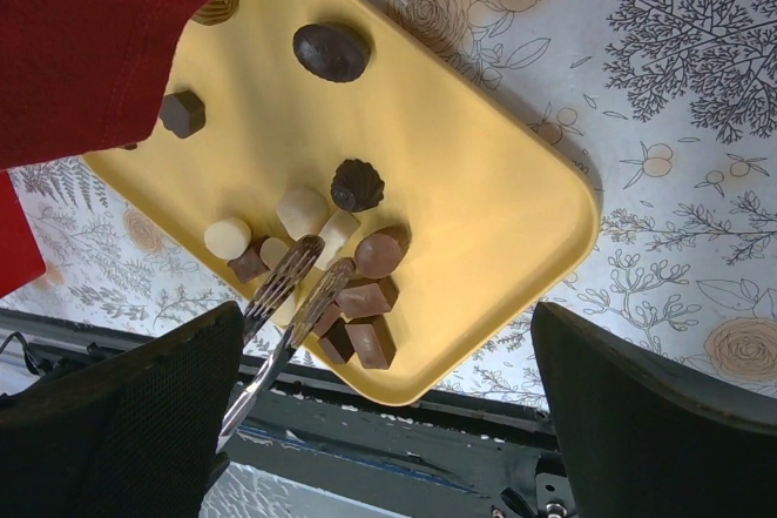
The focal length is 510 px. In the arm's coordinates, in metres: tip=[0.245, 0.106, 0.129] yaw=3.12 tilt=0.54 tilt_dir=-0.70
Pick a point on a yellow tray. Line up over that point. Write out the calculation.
Yellow tray: pixel (488, 196)
Spot straight below the gripper: (499, 162)
Error right in the picture ~ -0.004 m
Error up in the picture ~ -0.018 m
Picture right, in the arm's axes = (cos(yaw), sin(yaw)) = (cos(3.12), sin(3.12)) = (-1.000, 0.022)
Picture up, in the arm's axes = (-sin(yaw), cos(yaw)) = (-0.022, -1.000)
Move = error right * picture right + error up * picture up = -0.004 * (-1.000, 0.022) + (-0.018) * (-0.022, -1.000) = (0.004, 0.018) m
New position = tip + move = (0.245, 0.106) + (0.004, 0.018) = (0.249, 0.124) m
Distance to move = sqrt(0.004**2 + 0.018**2) = 0.018 m
Lined up to begin with (within 0.02 m)? 0.018 < 0.02, so yes
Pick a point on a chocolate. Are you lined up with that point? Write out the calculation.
Chocolate: pixel (330, 46)
Spot straight below the gripper: (499, 162)
Error right in the picture ~ -0.077 m
Error up in the picture ~ 0.052 m
Picture right, in the arm's axes = (cos(yaw), sin(yaw)) = (cos(3.12), sin(3.12)) = (-1.000, 0.022)
Picture up, in the arm's axes = (-sin(yaw), cos(yaw)) = (-0.022, -1.000)
Move = error right * picture right + error up * picture up = -0.077 * (-1.000, 0.022) + 0.052 * (-0.022, -1.000) = (0.076, -0.054) m
New position = tip + move = (0.245, 0.106) + (0.076, -0.054) = (0.321, 0.052) m
Distance to move = sqrt(0.076**2 + (-0.054)**2) = 0.093 m
Lined up (within 0.02 m)? 0.093 >= 0.02, so no
